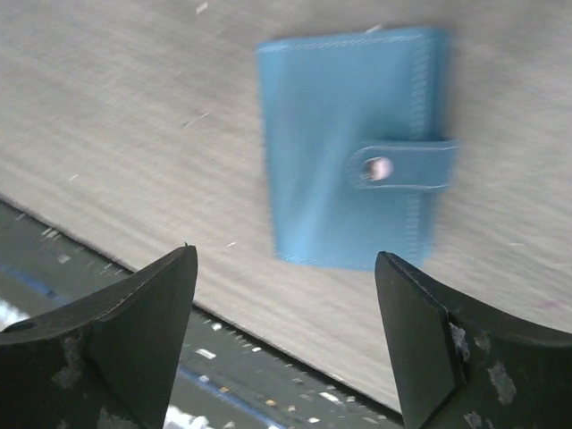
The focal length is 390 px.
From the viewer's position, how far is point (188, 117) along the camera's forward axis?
0.675ft

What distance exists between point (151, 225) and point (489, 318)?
21.0cm

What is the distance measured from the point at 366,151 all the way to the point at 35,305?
0.304m

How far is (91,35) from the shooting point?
20.5 cm

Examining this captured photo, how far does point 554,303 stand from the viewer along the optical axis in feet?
0.592

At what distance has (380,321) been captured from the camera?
0.714 feet

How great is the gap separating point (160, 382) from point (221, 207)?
122mm

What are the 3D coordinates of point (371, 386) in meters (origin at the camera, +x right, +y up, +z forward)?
(0.053, -0.108, 0.239)

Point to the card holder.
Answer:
[347, 143]

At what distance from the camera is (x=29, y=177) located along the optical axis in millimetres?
265

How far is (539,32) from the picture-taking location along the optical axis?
14.2 centimetres

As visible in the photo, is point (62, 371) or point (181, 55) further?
point (181, 55)

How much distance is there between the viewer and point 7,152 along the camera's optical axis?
0.263 m

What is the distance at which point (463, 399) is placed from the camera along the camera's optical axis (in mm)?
75

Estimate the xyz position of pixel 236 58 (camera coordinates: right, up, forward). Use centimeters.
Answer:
(-2.4, 7.4, 18.4)

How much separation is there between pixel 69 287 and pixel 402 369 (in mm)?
273

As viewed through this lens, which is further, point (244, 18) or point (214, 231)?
point (214, 231)

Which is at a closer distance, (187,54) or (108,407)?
(108,407)
